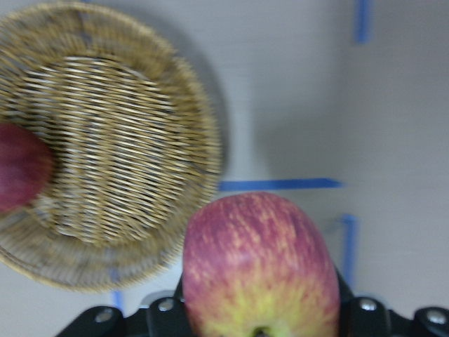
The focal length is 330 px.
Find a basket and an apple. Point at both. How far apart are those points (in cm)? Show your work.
Basket: at (121, 109), depth: about 29.9 cm
Apple: at (259, 274), depth: about 9.8 cm
Gap across the image: about 13.8 cm
Depth gap = 29.9 - 9.8 = 20.1 cm
Total distance = sqrt(gap across the image^2 + depth gap^2) = sqrt(13.8^2 + 20.1^2) = 24.4 cm
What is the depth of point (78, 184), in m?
0.317
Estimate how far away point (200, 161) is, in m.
0.281
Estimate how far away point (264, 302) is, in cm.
9.7
